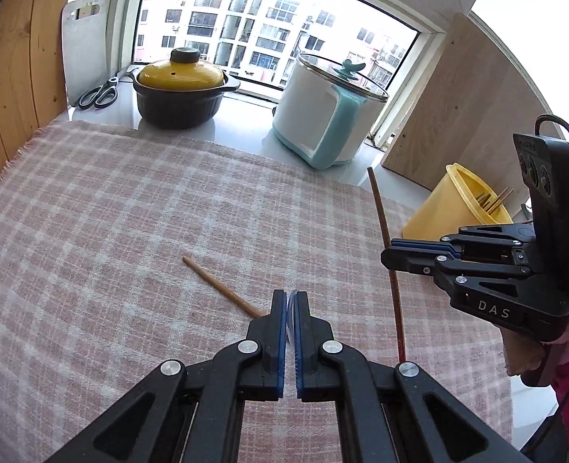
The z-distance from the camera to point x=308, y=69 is 303 millimeters.
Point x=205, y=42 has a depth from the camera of 424 millimeters.
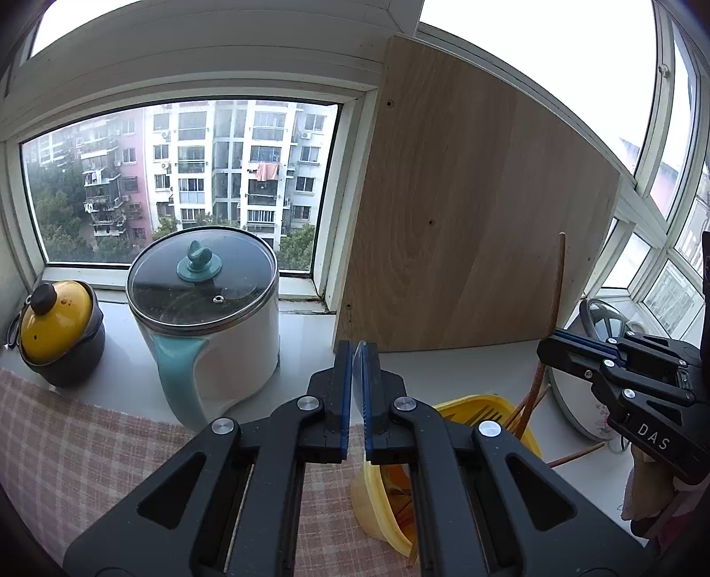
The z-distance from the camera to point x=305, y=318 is 428 millimeters.
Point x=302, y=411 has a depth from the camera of 74 millimeters.
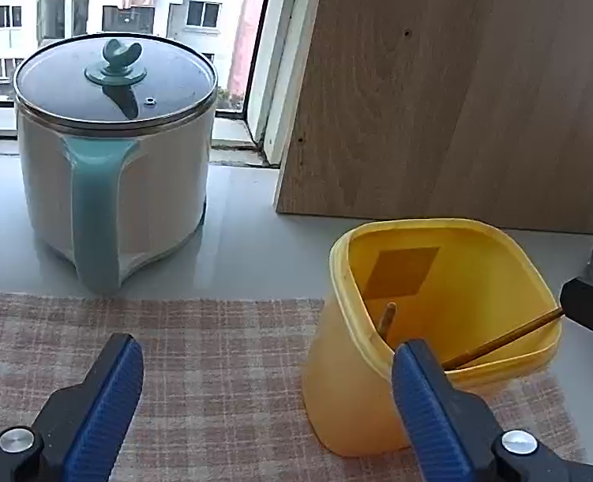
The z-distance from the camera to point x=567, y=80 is 474 millimeters.
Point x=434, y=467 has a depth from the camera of 87 millimeters.
